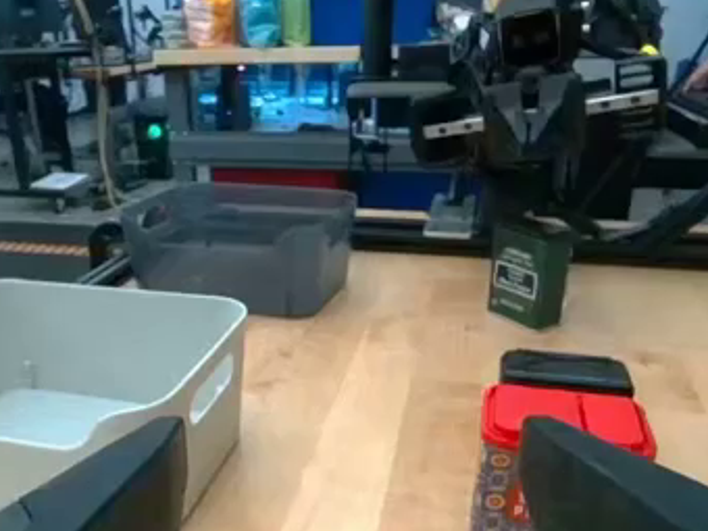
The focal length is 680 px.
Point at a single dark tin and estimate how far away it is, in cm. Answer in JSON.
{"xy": [527, 269], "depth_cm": 53.5}
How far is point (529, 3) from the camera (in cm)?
49.2
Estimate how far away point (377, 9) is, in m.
1.040
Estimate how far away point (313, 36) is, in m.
2.320
